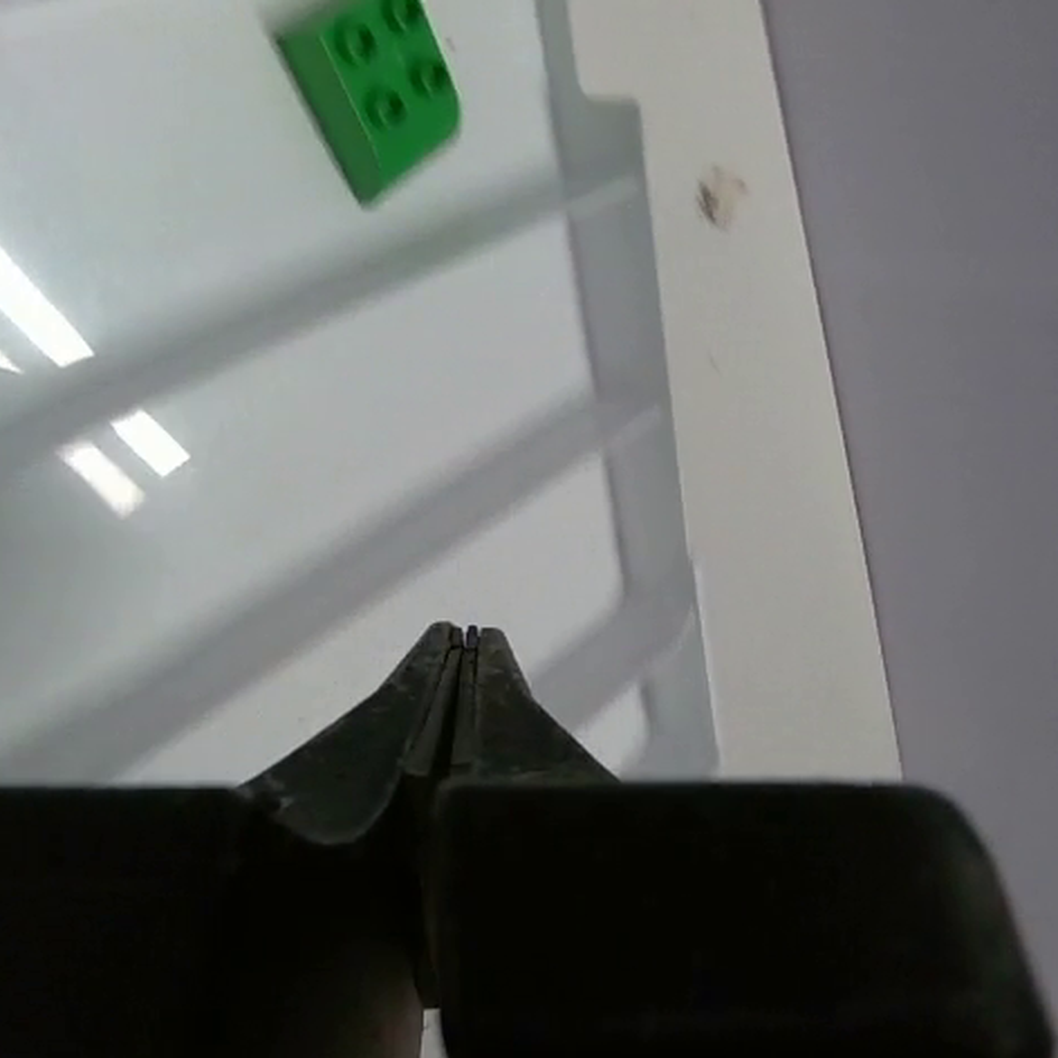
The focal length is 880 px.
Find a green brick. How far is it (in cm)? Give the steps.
Position in the image: (366, 61)
Edge pixels: (317, 119), (443, 56)
Size in the image = sqrt((443 - 317)^2 + (119 - 56)^2) = 141 px
True size ≈ 3.5 cm
Depth = focal length * true size / size in the image = 880 * 3.5 / 141 = 21.8 cm
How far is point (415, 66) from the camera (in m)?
0.218
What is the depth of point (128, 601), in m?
0.233
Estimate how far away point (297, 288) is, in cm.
23.7
